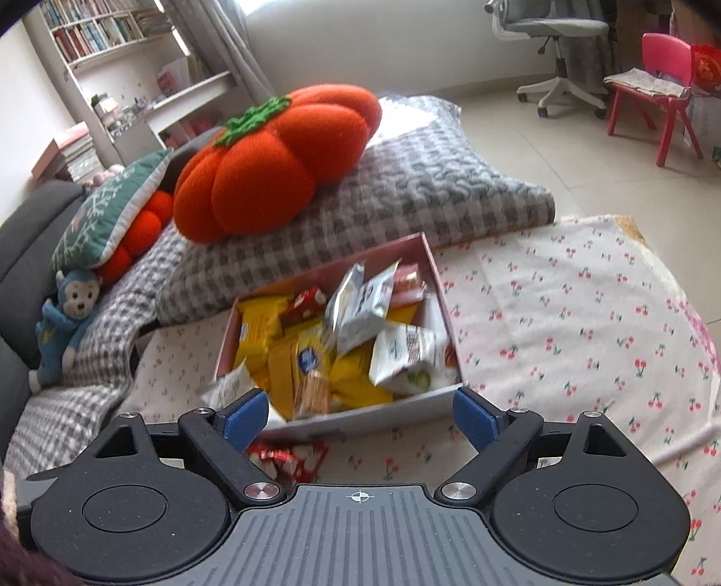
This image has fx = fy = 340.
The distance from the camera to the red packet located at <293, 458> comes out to 26.5 centimetres.
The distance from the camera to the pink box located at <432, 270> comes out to 33.5 centimetres.
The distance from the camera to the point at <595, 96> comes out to 115.0 centimetres.
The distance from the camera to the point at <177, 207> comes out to 44.0 centimetres.
